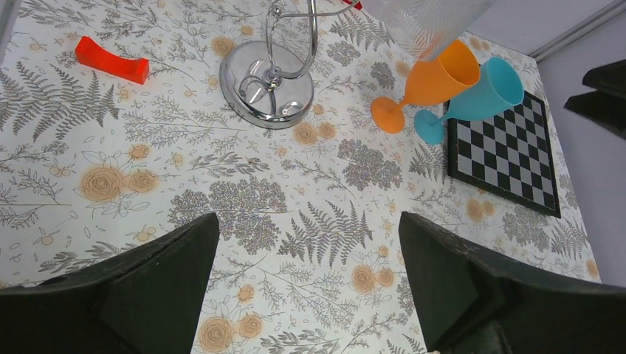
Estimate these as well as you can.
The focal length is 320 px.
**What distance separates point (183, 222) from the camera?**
39.1 cm

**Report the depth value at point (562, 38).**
84.7 cm

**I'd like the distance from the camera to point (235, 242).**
40.9 cm

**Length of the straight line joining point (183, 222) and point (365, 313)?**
28.0 cm

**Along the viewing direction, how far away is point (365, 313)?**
45.4 cm

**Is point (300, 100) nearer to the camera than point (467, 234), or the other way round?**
Point (300, 100)

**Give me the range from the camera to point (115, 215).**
36.2 cm

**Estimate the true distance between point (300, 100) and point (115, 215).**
29.6 cm

